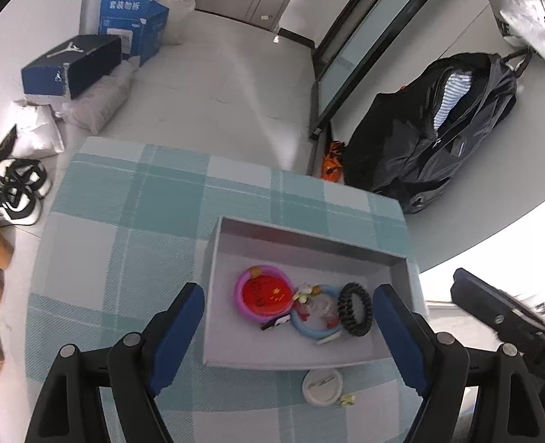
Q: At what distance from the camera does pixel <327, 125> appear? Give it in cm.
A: The distance from the camera to pixel <327, 125> comes out to 101.0 centimetres.
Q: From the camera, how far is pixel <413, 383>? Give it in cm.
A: The camera is separated from pixel <413, 383> by 5.9 centimetres.
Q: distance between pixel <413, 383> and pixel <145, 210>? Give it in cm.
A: Between pixel <413, 383> and pixel <145, 210>, the distance is 22.6 centimetres.
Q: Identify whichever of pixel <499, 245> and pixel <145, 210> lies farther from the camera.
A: Between pixel <499, 245> and pixel <145, 210>, the greater distance from the camera belongs to pixel <499, 245>.
